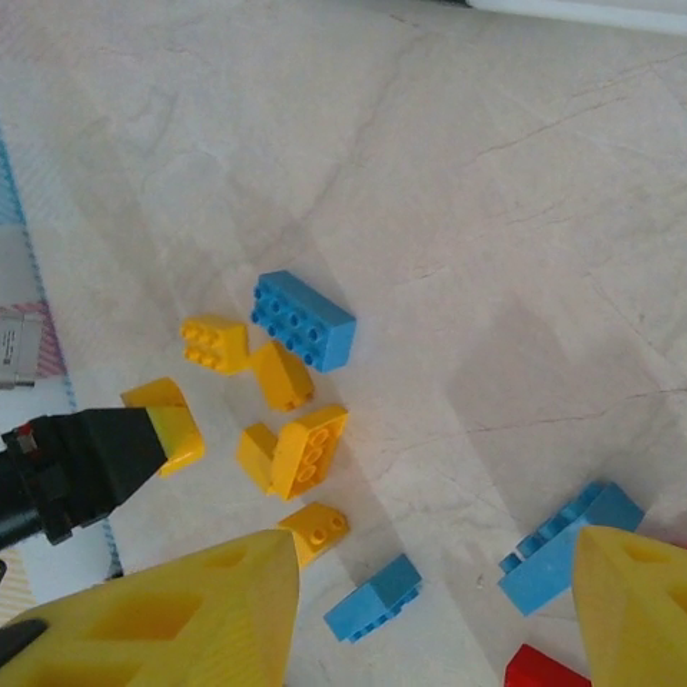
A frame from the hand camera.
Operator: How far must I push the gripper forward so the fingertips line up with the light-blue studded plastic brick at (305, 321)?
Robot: 213 mm or so.
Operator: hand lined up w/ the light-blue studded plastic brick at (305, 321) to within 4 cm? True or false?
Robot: false
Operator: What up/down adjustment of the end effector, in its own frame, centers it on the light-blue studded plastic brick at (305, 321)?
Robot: You'd move 51 mm down.
